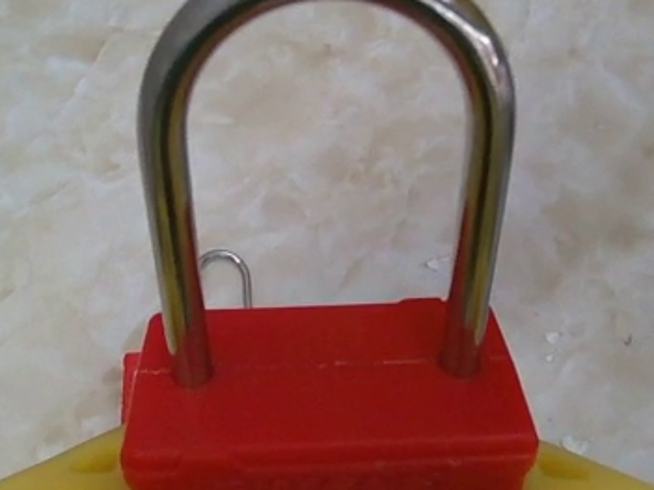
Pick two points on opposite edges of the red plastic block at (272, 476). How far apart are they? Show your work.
Actual size ≈ 3.7 cm
Opposite edges: (125, 476), (524, 476)
Size in pixels = 524 − 125 = 399 px
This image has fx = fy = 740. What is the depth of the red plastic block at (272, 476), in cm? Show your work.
Depth = focal length × actual size / size in pixels = 740 × 3.7 / 399 = 6.9 cm
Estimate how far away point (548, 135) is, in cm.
45.3
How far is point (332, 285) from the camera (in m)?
0.387
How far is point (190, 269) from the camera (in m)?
0.070
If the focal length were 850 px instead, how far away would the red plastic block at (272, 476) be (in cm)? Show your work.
Depth = focal length × actual size / size in pixels = 850 × 3.7 / 399 = 7.9 cm
